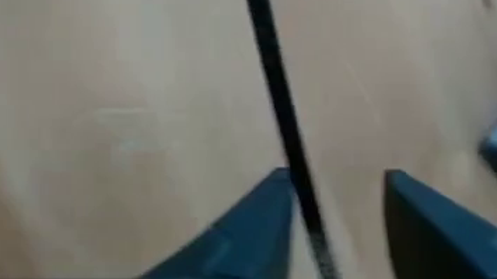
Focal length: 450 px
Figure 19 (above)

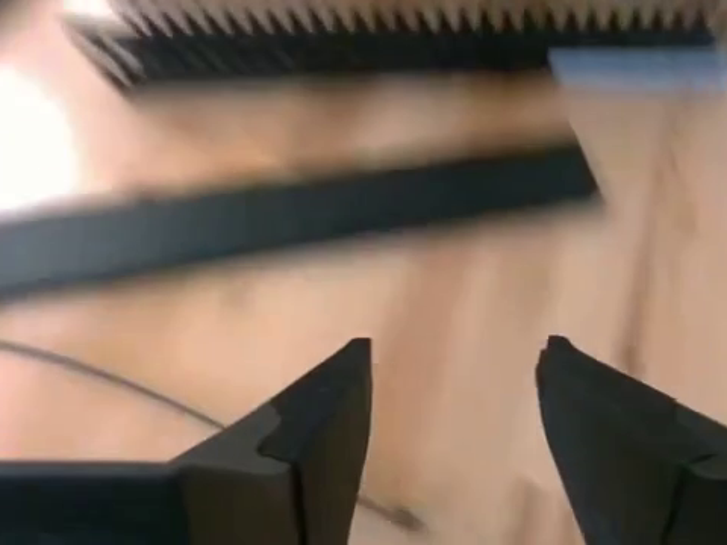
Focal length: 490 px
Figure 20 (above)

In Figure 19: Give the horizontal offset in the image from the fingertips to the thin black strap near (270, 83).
left 0.020 m

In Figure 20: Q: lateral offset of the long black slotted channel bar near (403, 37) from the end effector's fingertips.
left 0.013 m

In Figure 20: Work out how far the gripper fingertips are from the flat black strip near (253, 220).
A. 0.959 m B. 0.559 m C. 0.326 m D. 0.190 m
D

